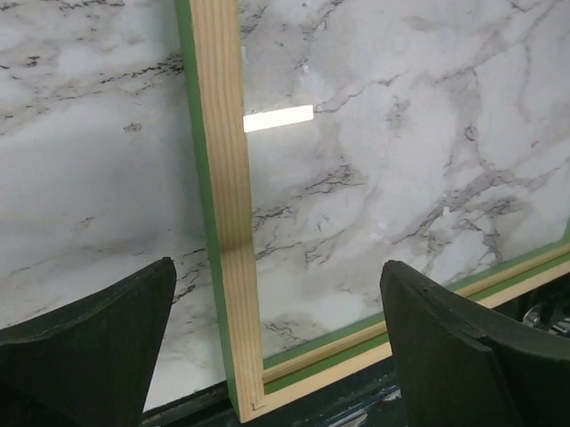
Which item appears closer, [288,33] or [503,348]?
[503,348]

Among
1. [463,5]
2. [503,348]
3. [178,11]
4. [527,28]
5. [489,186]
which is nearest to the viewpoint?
[503,348]

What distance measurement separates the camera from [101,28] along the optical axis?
130mm

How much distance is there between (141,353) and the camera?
11.6 cm

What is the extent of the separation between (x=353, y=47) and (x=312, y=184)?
6.5 centimetres

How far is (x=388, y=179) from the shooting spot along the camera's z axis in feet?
0.70

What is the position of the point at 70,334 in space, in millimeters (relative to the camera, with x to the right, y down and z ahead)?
(-44, 25, 80)

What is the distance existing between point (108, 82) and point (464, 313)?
133 millimetres

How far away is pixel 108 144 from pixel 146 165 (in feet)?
0.05

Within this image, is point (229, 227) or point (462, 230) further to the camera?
point (462, 230)

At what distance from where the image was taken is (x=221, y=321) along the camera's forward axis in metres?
0.19

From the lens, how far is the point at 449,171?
23.5 centimetres

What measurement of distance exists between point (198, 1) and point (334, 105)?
0.257ft

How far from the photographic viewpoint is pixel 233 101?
0.14 metres

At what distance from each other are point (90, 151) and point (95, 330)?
0.08 meters

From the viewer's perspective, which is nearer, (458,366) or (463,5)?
(458,366)

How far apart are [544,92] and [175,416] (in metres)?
0.30

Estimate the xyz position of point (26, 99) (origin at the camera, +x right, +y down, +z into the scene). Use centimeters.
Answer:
(-8.4, -3.7, 12.9)

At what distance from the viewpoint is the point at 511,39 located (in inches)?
8.39

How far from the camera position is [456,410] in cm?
8.1

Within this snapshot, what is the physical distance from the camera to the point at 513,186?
272mm

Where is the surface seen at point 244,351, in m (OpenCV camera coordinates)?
(-0.020, 0.069, 0.192)

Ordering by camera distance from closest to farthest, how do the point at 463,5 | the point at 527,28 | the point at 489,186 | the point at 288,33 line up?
1. the point at 288,33
2. the point at 463,5
3. the point at 527,28
4. the point at 489,186
